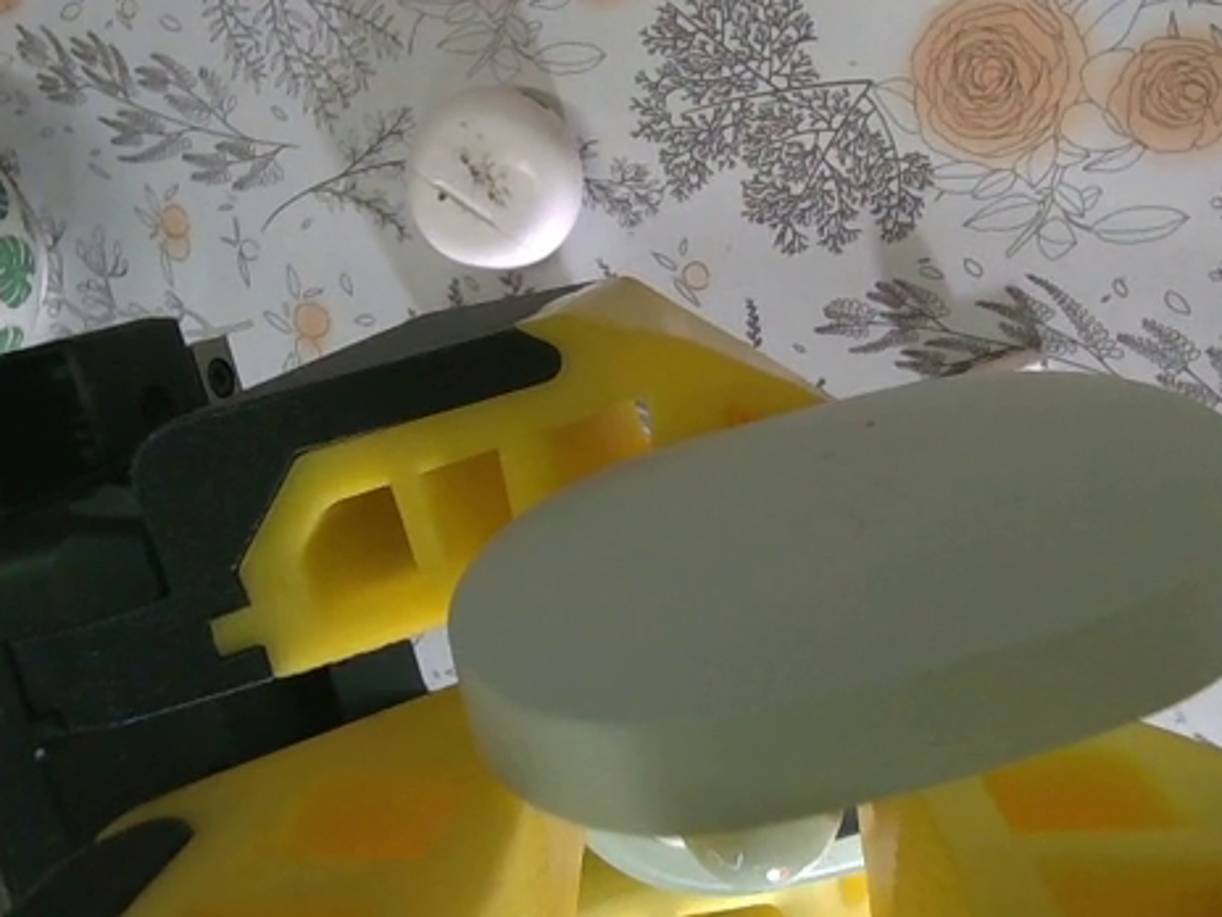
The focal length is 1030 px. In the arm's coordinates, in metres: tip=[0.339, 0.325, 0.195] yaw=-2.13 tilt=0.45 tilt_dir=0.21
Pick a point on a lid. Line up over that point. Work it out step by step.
Lid: at (841, 604)
Where the gripper would land: (932, 364)
Offset right in the picture ~ 0.016 m (measured in the arm's xy plane; from this camera angle, the point appears left of the landing spot)
Offset up in the picture ~ 0.021 m (measured in the arm's xy plane; from this camera angle, the point appears below the landing spot)
Picture right, in the arm's axes = (cos(yaw), sin(yaw)) = (cos(-2.13), sin(-2.13)) = (-0.531, -0.848)
Picture up, in the arm's axes = (-sin(yaw), cos(yaw)) = (0.848, -0.531)
Move = offset right * picture right + offset up * picture up = 0.016 * (-0.531, -0.848) + 0.021 * (0.848, -0.531) = (0.009, -0.025) m
Goal = tip + move = (0.339, 0.325) + (0.009, -0.025) = (0.348, 0.300) m
Distance to move = sqrt(0.009**2 + (-0.025)**2) = 0.027 m
Lined up to begin with (within 0.02 m)? 0.027 >= 0.02, so no
